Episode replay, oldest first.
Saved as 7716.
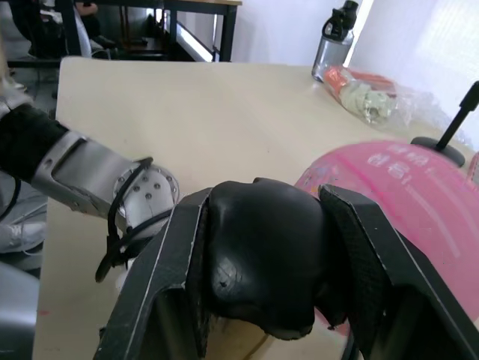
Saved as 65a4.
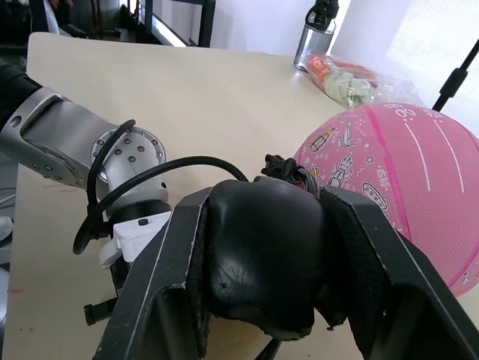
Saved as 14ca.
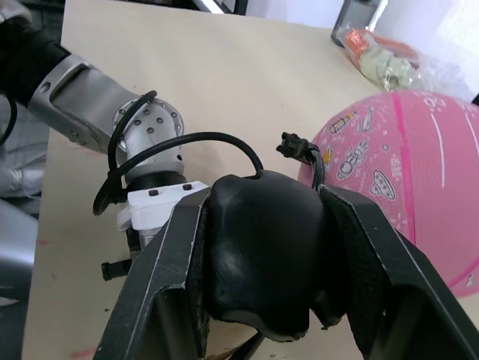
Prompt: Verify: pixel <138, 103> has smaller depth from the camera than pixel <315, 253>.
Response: no

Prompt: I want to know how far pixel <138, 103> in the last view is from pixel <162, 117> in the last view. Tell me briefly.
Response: Approximately 2.1 centimetres.

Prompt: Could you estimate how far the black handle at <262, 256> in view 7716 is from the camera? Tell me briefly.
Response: Around 6.8 centimetres.

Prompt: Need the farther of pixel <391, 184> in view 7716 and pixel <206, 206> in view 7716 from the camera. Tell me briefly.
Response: Looks like pixel <391, 184> in view 7716.

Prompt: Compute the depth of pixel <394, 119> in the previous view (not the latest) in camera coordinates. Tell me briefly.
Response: It's about 21.4 centimetres away.

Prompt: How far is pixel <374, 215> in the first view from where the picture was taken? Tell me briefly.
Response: 7.0 centimetres, roughly.

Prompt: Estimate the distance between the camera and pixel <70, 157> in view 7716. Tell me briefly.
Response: Close to 24.6 centimetres.

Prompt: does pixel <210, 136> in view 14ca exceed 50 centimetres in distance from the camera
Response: no

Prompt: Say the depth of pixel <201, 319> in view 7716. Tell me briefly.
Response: I'd say 6.3 centimetres.

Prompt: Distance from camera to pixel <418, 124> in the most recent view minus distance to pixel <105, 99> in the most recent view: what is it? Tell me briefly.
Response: That's about -3.9 centimetres.

